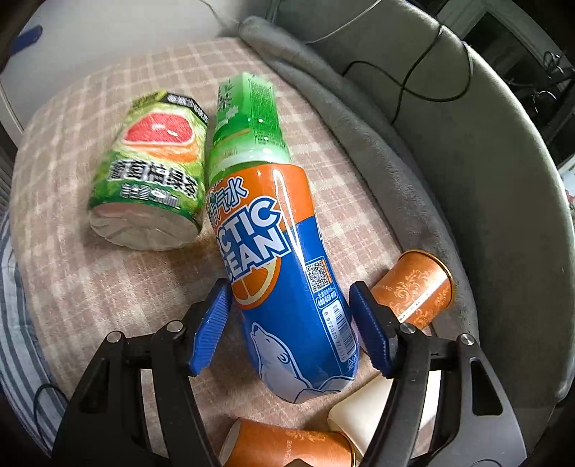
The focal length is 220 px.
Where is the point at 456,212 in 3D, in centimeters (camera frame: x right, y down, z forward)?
(18.4, -1.5, 19.2)

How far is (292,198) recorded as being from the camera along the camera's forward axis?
10.3 centimetres

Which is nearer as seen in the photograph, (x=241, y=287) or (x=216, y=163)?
(x=241, y=287)

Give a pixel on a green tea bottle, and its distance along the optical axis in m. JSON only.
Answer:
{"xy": [248, 121], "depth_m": 0.147}

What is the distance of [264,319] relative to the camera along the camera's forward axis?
0.091m

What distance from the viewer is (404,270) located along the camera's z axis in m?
0.162

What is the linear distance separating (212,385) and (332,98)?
0.321 metres

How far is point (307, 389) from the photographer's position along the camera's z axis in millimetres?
82

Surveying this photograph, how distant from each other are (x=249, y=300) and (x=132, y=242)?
10.3 cm

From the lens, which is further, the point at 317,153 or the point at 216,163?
the point at 317,153

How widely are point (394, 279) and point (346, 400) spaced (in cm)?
10.9

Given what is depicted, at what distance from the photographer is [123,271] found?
13.8 cm

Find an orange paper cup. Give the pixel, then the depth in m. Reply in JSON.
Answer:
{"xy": [413, 287], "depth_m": 0.146}

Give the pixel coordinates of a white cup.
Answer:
(363,412)

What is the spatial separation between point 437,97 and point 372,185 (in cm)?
12.6

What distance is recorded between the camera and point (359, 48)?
204 millimetres

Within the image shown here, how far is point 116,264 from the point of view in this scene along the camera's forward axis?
0.137 m

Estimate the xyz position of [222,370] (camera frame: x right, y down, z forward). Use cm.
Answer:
(-5.0, 10.9, 13.7)

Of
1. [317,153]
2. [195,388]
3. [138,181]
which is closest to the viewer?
[138,181]

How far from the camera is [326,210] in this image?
8.42 inches

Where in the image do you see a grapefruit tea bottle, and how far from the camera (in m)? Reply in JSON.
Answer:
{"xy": [151, 187], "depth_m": 0.093}
